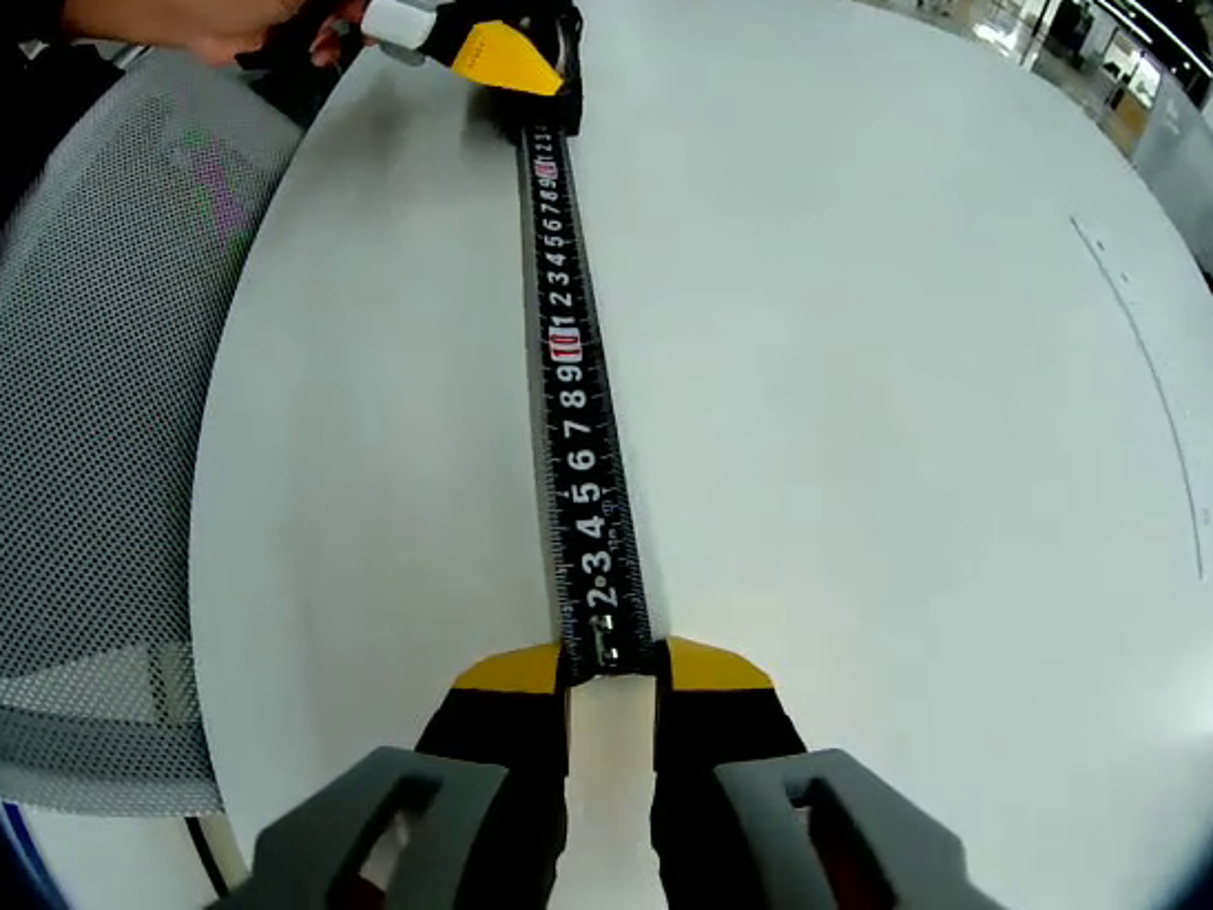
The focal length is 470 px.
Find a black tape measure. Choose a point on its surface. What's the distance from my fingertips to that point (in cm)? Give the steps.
Where the fingertips would meet: pixel (628, 623), depth ≈ 12.5 cm
Black tape measure: pixel (605, 634), depth ≈ 10.7 cm
Forward = object depth − fingertip depth = 10.7 − 12.5 = -1.8 cm
Right of the fingertips ≈ -0.6 cm
Down from the fingertips ≈ -0.6 cm
Total distance = √(forward² + right² + down²) = √((-1.8)² + (-0.6)² + (-0.6)²) = 2.0 cm
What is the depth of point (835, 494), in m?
0.139
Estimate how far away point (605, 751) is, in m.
0.111
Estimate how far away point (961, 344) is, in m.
0.159
